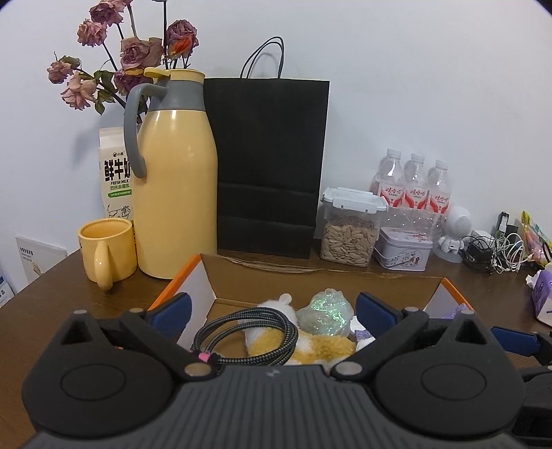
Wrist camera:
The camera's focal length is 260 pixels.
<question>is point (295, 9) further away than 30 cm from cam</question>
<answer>Yep.</answer>
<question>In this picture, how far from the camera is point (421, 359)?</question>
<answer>Around 5.7 cm.</answer>
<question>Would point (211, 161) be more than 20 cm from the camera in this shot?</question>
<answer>Yep.</answer>
